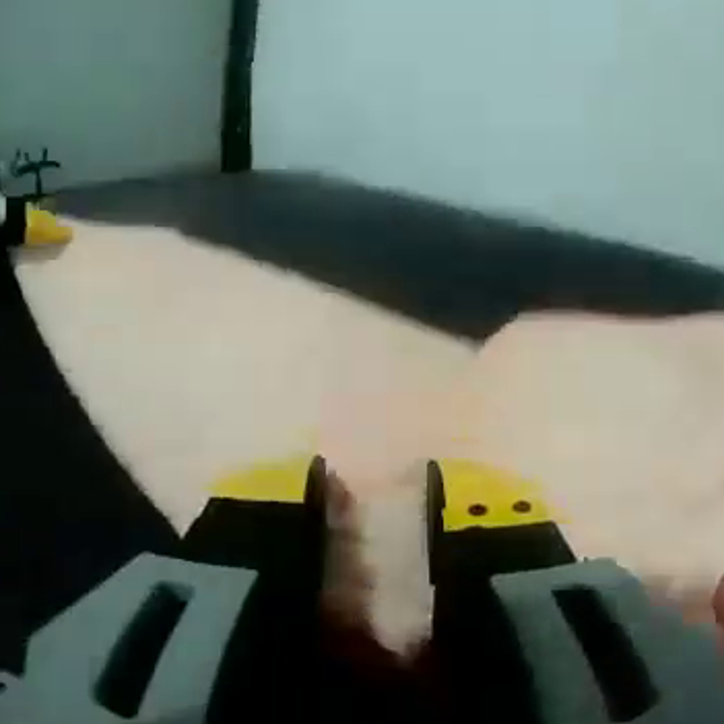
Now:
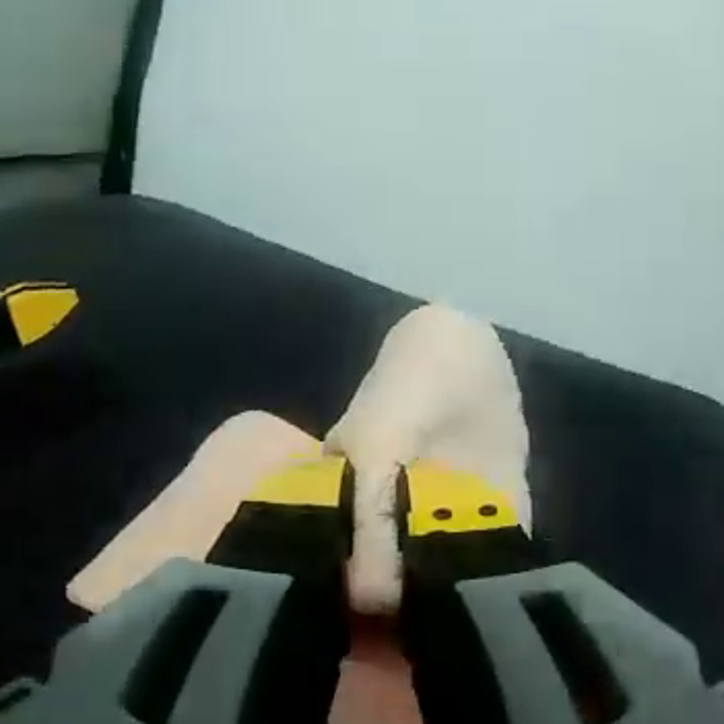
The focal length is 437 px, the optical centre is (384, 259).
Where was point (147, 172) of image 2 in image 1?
[265, 151]
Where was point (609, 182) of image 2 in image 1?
[716, 80]
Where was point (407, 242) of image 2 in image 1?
[525, 178]
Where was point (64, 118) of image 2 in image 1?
[178, 115]
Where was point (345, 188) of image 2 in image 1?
[456, 134]
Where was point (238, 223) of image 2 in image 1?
[357, 190]
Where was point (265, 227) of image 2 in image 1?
[383, 189]
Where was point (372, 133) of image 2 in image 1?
[473, 74]
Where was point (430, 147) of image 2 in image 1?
[531, 77]
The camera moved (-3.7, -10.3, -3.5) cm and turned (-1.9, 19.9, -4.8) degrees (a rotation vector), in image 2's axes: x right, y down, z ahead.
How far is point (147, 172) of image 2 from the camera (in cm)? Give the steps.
In image 1: (265, 151)
Lens distortion: too large to triangulate
Estimated depth ≈ 80.7 cm
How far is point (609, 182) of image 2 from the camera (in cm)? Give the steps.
In image 1: (716, 80)
Lens distortion: too large to triangulate
Estimated depth ≈ 54.4 cm
